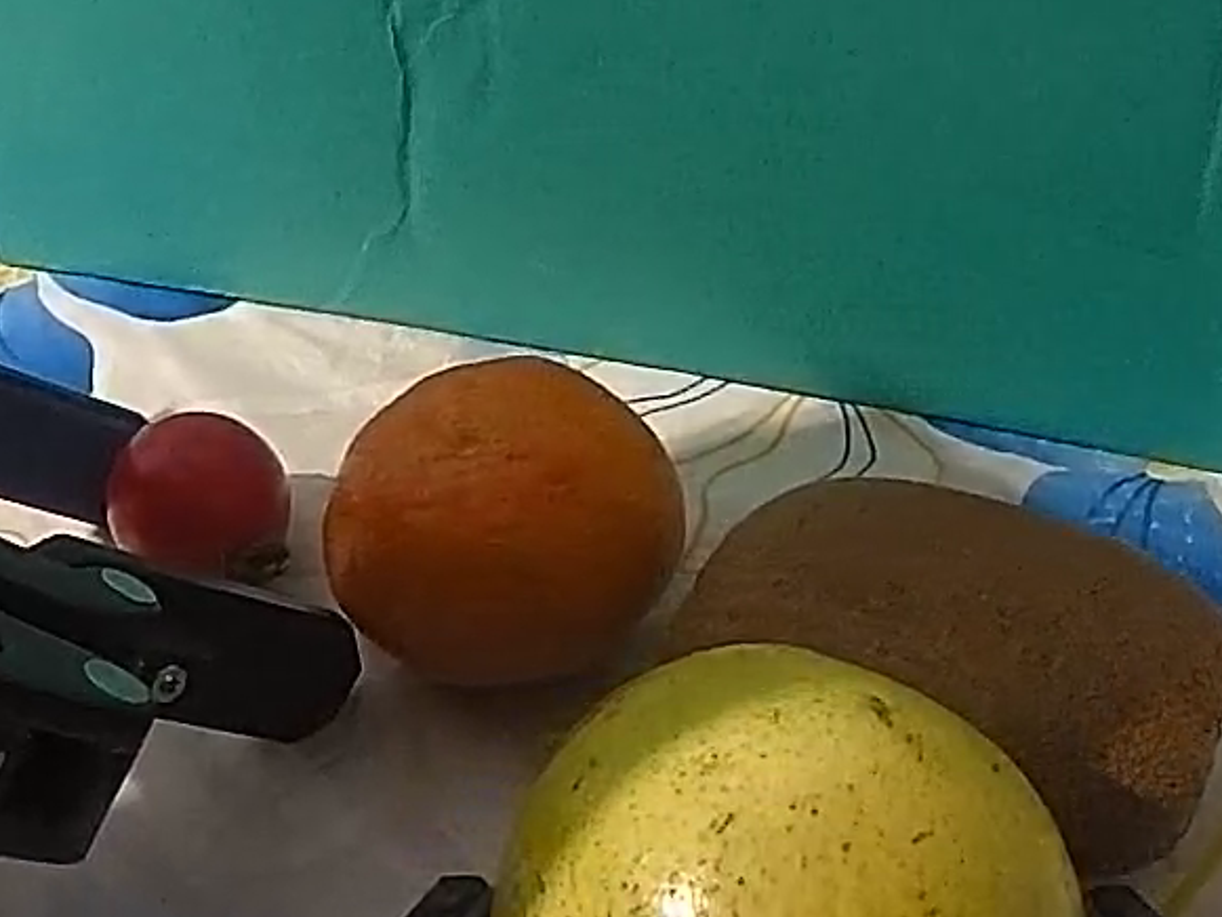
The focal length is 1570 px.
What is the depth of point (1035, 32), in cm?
20.4
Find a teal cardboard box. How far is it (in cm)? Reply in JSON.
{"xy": [762, 72], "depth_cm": 21.8}
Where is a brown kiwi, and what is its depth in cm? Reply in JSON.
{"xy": [1014, 640], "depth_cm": 17.1}
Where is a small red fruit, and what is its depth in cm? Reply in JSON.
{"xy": [198, 482], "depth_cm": 21.1}
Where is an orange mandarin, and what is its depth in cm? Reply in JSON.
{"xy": [503, 518], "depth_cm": 19.1}
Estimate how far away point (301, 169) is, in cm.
24.9
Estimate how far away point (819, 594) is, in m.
0.176
